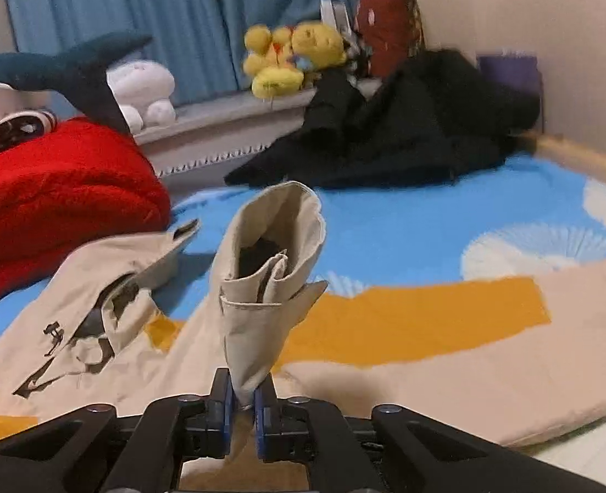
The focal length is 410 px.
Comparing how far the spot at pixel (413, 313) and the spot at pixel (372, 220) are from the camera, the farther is the spot at pixel (372, 220).
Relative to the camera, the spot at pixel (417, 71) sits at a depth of 0.805 metres.
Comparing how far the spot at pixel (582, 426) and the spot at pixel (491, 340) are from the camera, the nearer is the spot at pixel (582, 426).
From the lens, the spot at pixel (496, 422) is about 0.273 metres away.
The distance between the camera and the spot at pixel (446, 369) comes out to 0.344 metres.
